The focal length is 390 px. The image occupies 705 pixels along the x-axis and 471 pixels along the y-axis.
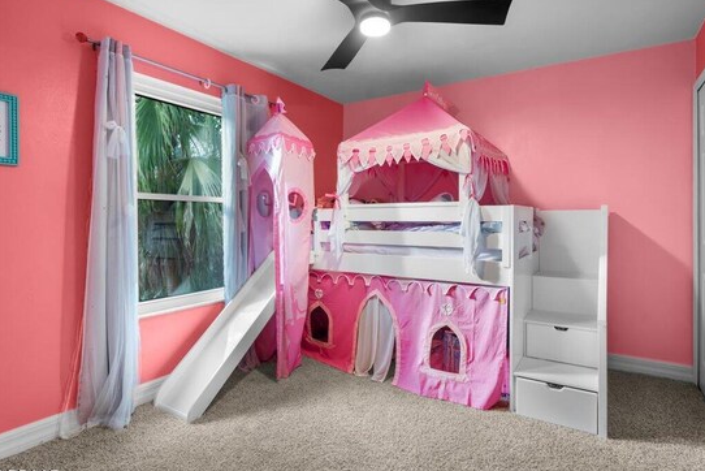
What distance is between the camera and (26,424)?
7.31 feet

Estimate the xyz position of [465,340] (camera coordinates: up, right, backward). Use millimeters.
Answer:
(-708, 768, -2639)

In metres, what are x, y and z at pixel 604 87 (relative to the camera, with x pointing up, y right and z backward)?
(1.23, 2.10, -3.11)

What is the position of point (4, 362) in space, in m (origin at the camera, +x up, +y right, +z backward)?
(-0.66, -1.81, -2.15)

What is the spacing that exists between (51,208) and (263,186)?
144cm

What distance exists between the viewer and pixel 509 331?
2489 mm

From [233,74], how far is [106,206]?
5.11ft

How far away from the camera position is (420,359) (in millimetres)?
2785

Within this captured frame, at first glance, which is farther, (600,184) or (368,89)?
(368,89)

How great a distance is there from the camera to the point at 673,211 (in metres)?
2.90

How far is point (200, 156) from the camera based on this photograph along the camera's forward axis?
3.21 metres

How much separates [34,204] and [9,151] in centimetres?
30

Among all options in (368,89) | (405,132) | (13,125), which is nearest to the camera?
(13,125)

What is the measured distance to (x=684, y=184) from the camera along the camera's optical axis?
285 centimetres

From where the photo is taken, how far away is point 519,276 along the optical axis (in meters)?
2.59

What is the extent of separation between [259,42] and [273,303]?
2025 millimetres

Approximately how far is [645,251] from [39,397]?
420cm

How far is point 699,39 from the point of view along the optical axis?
2.69 metres

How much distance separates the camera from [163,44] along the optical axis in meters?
2.78

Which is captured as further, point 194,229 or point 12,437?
point 194,229

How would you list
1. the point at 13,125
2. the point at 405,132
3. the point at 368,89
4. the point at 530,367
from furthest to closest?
the point at 368,89 → the point at 405,132 → the point at 530,367 → the point at 13,125

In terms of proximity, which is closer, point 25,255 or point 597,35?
point 25,255

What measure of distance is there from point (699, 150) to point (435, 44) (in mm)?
2085
